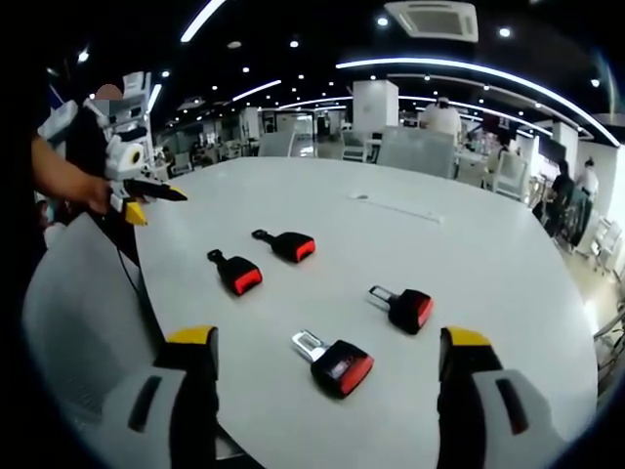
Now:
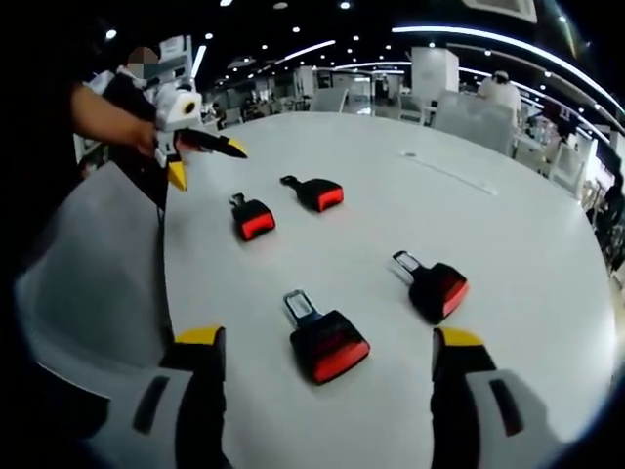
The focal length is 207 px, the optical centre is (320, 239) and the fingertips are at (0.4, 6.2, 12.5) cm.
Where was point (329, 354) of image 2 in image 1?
[346, 371]
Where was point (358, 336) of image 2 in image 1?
[364, 354]
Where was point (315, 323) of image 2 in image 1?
[327, 353]
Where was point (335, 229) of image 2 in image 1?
[313, 275]
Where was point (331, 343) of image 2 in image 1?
[344, 364]
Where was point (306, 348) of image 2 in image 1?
[324, 373]
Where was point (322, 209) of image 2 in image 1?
[299, 260]
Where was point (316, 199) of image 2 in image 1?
[294, 252]
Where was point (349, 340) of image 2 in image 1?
[357, 359]
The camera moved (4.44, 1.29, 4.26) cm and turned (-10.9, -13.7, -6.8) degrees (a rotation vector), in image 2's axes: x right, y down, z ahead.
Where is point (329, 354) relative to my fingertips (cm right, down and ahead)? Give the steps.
In image 1: (346, 371)
Lens distortion: significant, but it mostly cancels in the depth
Corrected for the turn = (346, 371) rotated by (10.9, 13.7, 6.8) degrees = (380, 331)
Disparity in x = 380 − 329 = 51 px
Pixels from centre = 380 − 320 = 60 px
Depth = (focal length × move right − pixels from centre × move ahead) / disparity = (207 × 4.44 − 60 × 4.26) / 51 = (919.08 − 255.6) / 51 = 663.48 / 51 = 13.0 cm
Right of the camera ≈ 0.6 cm
Down from the camera ≈ 8.1 cm
From the fingertips = (right, down, depth) − fingertips = (0.6, 8.1, 13.0) − (0.4, 6.2, 12.5) = (0.2, 1.9, 0.5) cm
Would closing now pinch that exact spot? no
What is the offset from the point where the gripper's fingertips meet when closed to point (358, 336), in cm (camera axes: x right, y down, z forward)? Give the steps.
In image 1: (364, 354)
Lens distortion: significant, but it mostly cancels in the depth
Corrected for the turn = (364, 354) rotated by (10.9, 13.7, 6.8) degrees = (401, 320)
Disparity in x = 401 − 358 = 43 px
Pixels from centre = 401 − 320 = 81 px
Depth = (focal length × move right − pixels from centre × move ahead) / disparity = (207 × 4.44 − 81 × 4.26) / 43 = (919.08 − 345.06) / 43 = 574.02 / 43 = 13.3 cm
Right of the camera ≈ 2.7 cm
Down from the camera ≈ 6.9 cm
From the fingertips = (right, down, depth) − fingertips = (2.7, 6.9, 13.3) − (0.4, 6.2, 12.5) = (2.3, 0.7, 0.8) cm
Would closing now pinch that exact spot? maybe
